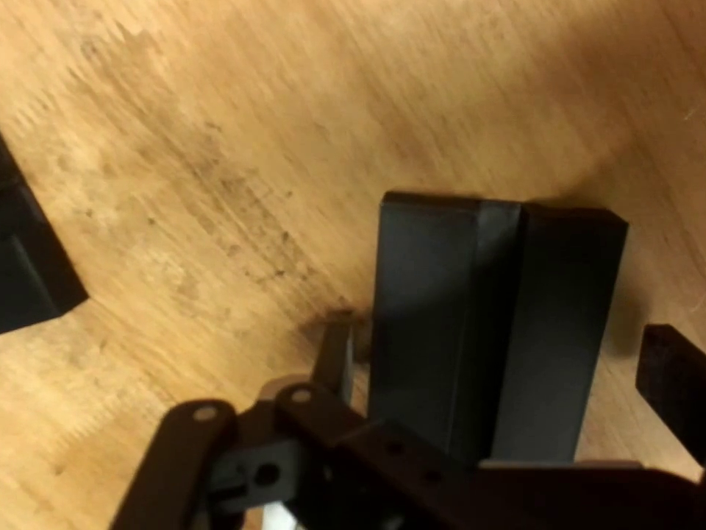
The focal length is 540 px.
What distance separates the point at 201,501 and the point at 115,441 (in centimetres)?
13.0

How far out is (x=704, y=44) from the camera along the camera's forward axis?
5.13 inches

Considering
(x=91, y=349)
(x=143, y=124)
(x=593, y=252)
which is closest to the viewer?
(x=593, y=252)

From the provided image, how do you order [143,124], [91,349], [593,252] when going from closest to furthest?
[593,252] < [143,124] < [91,349]

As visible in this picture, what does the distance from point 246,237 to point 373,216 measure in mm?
39

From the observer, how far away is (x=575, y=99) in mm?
139

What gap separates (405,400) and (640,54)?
0.374ft

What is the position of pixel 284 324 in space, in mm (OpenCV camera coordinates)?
(-22, 19, 174)

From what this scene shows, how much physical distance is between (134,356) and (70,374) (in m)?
0.025

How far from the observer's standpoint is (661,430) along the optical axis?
17.1 cm

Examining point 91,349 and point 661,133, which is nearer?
point 661,133

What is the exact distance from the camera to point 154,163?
0.161 meters

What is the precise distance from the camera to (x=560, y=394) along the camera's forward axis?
6.01 inches

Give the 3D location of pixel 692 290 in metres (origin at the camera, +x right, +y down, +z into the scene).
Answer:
(0.101, 0.008, 0.153)

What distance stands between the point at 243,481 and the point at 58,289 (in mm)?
94

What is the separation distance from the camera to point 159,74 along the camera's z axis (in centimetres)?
15.2

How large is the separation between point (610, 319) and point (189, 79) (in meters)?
0.141

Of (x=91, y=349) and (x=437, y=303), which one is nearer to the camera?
(x=437, y=303)

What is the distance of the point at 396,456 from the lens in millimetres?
88

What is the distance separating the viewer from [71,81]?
0.156m

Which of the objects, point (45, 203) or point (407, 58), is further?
point (45, 203)

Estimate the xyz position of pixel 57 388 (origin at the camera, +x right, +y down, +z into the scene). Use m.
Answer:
(-0.101, 0.042, 0.194)

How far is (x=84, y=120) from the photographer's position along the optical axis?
159 millimetres
